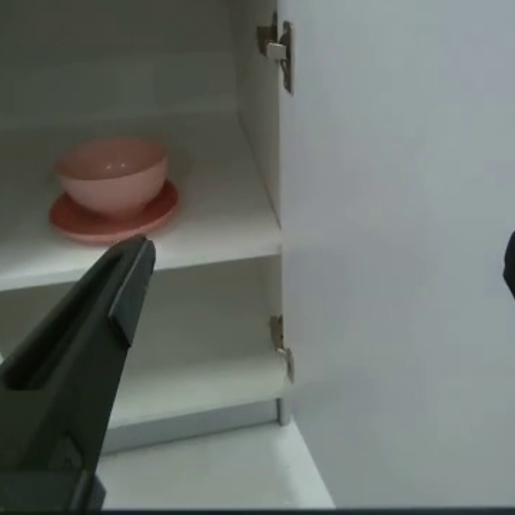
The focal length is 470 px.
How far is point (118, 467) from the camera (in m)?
0.75
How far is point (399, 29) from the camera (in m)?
0.25
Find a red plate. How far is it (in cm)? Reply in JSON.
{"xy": [153, 216], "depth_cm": 57.8}
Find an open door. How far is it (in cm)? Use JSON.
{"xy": [458, 216], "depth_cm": 24.4}
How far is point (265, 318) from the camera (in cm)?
81.7
